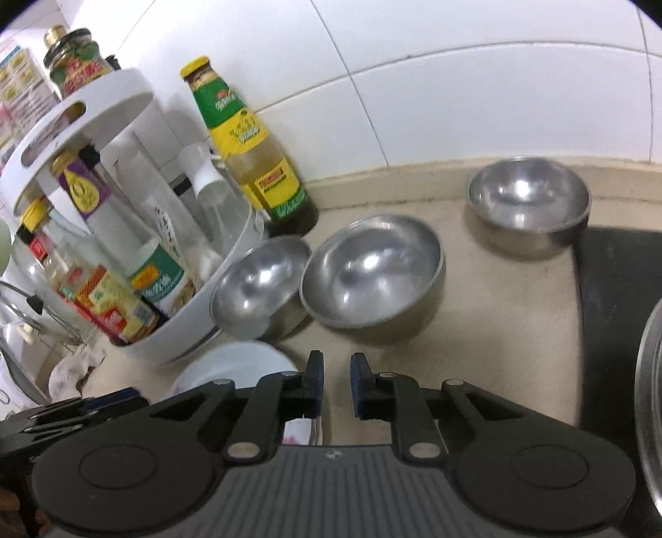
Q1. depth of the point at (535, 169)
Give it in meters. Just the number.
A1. 0.235

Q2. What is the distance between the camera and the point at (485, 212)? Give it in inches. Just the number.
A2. 9.6

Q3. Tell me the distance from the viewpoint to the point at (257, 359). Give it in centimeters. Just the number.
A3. 25.4

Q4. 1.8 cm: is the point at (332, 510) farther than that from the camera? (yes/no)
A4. yes

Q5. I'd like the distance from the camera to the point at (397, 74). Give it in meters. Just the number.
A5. 0.255

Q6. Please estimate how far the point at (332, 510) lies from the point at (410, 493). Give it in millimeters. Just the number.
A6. 14

